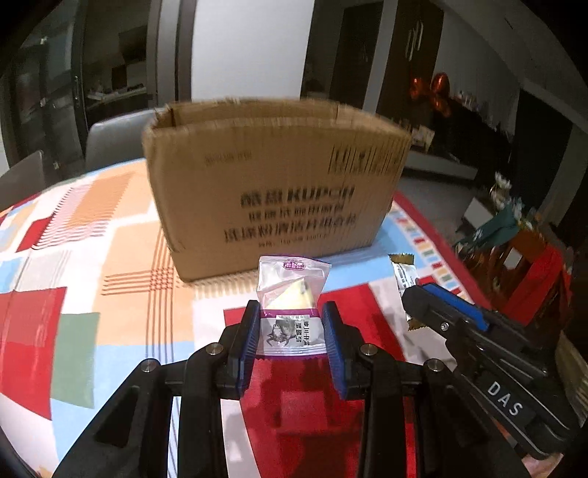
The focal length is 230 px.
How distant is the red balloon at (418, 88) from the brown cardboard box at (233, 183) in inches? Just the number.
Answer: 102.4
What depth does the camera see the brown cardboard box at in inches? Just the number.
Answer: 6.2
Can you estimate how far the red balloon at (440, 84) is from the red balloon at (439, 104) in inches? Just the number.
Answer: 14.5
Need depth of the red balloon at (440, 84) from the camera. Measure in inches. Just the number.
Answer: 62.6
